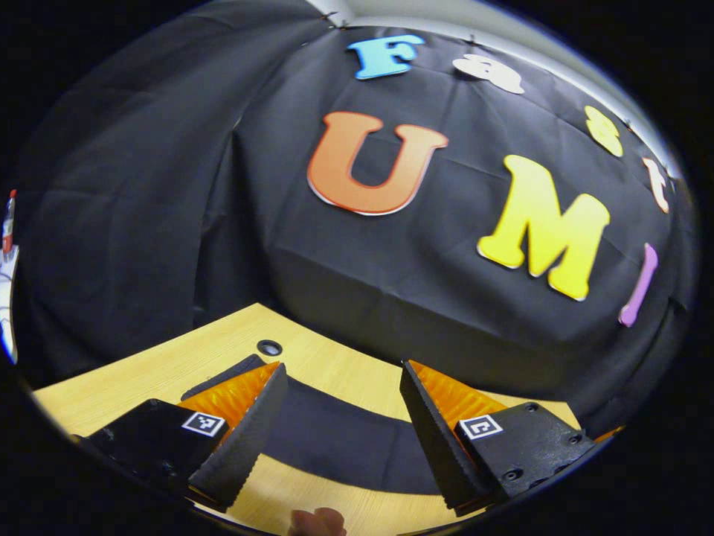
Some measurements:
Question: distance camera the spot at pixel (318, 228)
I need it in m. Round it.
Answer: About 0.51 m

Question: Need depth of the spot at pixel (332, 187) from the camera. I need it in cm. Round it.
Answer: About 49 cm

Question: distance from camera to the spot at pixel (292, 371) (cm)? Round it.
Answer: About 38 cm

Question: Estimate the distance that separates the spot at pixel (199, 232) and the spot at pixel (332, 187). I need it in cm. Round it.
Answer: About 40 cm

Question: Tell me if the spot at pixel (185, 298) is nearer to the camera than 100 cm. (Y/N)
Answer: Y

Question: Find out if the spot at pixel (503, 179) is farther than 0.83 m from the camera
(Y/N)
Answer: N

